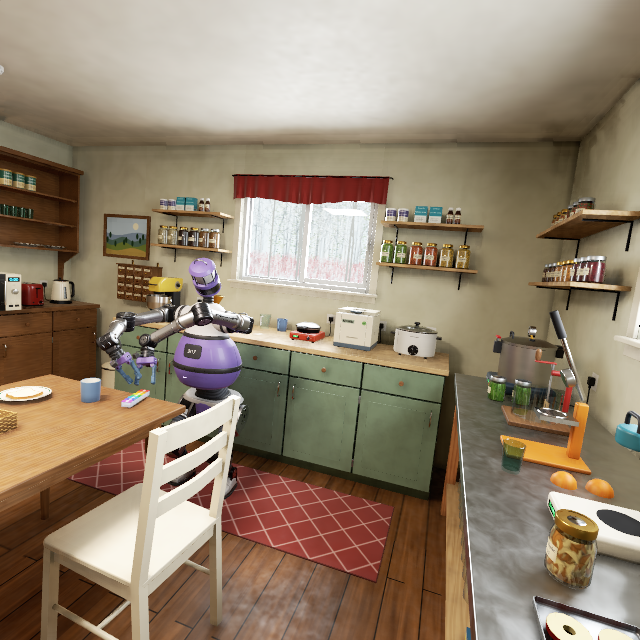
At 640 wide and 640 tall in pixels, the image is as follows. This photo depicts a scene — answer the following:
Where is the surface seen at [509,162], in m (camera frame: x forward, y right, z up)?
(2.703, 1.327, 1.103)

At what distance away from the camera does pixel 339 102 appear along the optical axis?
2327 mm

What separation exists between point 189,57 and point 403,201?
168.7 cm

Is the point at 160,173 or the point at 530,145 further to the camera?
the point at 160,173

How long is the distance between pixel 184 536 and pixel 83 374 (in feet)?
9.853

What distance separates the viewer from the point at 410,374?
2.454 metres

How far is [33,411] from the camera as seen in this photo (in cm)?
160.6

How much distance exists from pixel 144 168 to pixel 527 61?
127.82 inches

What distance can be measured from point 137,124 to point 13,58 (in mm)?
947

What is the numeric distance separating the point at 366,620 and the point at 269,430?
4.528ft

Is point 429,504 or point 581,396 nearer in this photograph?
point 581,396

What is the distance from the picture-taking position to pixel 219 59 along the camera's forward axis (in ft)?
6.443

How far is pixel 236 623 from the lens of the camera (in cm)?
156.6

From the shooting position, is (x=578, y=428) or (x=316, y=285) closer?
(x=578, y=428)

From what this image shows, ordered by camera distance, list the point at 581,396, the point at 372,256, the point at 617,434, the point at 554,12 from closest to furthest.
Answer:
the point at 617,434
the point at 581,396
the point at 554,12
the point at 372,256

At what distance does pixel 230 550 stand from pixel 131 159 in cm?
349.1

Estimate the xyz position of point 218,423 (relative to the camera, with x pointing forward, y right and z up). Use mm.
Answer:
(1343, -353, -360)

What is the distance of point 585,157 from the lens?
240.9 cm

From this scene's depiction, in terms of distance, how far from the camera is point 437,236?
2.895 meters

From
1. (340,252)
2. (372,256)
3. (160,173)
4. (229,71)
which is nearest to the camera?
(229,71)

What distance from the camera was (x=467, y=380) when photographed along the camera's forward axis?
2.230m

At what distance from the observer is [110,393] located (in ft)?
6.207

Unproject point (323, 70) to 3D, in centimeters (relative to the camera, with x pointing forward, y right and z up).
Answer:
(197.5, 1.8, 127.6)
